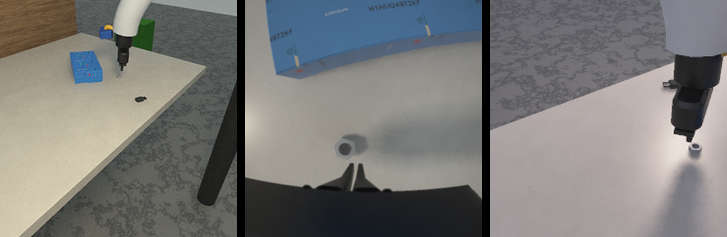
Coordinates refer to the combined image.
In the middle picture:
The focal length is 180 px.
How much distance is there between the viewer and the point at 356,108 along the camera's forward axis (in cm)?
14.0

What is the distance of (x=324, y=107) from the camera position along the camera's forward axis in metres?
0.139

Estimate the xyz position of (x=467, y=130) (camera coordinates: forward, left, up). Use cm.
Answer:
(14.5, -9.7, -1.2)

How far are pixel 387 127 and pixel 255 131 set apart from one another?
0.120 m

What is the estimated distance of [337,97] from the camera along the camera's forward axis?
138 millimetres

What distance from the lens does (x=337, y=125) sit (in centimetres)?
14.1

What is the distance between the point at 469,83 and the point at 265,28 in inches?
7.54

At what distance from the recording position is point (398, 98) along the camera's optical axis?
0.139 metres

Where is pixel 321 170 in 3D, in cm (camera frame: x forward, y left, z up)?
(14.7, 3.6, -4.5)

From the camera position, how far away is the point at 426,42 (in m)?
0.111

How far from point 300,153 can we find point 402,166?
0.293 feet

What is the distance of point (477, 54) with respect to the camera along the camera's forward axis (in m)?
0.135

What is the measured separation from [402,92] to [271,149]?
0.125 meters

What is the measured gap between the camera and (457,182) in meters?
0.153

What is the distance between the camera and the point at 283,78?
0.441ft

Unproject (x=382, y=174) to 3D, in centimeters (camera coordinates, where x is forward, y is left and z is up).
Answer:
(14.9, -1.6, -5.0)
